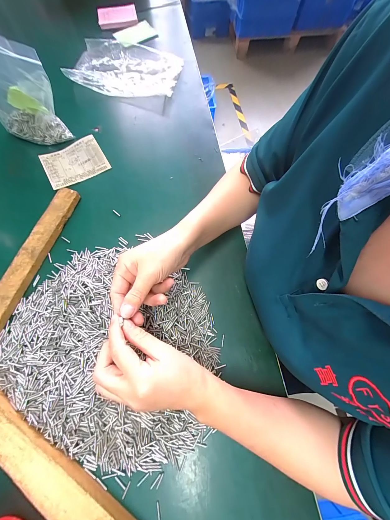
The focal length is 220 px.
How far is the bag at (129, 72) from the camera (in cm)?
49.3
